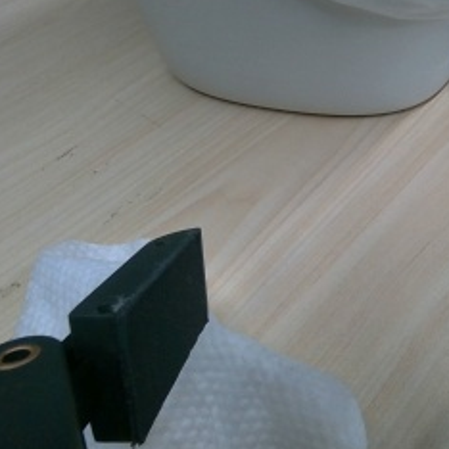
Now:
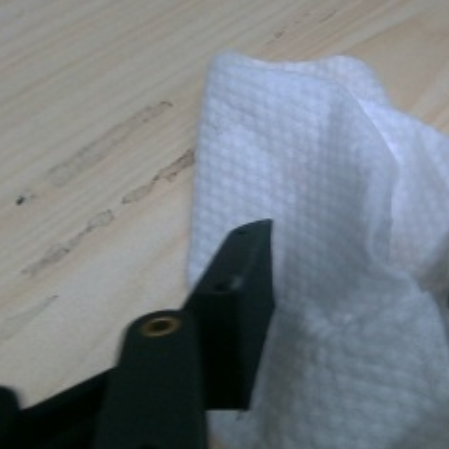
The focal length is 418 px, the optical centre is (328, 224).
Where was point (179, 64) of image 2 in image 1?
[31, 248]
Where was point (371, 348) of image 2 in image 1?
out of view
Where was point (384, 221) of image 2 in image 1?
hidden
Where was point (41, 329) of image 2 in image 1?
out of view
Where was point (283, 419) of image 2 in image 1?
out of view
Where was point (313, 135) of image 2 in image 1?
hidden
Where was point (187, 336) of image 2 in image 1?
on the gripper
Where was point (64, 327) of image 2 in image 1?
out of view
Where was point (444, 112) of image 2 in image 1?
[230, 267]
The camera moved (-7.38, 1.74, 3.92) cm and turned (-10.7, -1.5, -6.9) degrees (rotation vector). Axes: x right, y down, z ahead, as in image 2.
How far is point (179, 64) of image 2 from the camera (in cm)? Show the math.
Match in image 1: (31, 248)
Lens distortion: small
Without the rotation = (31, 248) rotated by (10.7, 1.5, 6.9) degrees = (47, 135)
Disparity in x = 47 - 179 = -132 px
Pixels from centre = 47 - 328 = -281 px
Depth = (focal length * move right - pixels from centre * move ahead) / disparity = (418 * (-7.38) - (-281) * 3.92) / (-132) = (-3084.84 - (-1101.52)) / (-132) = -1983.32 / (-132) = 15.0 cm
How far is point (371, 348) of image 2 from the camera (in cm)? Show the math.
Match in image 1: out of view, so can't triangulate
Estimated depth ~ 8.5 cm
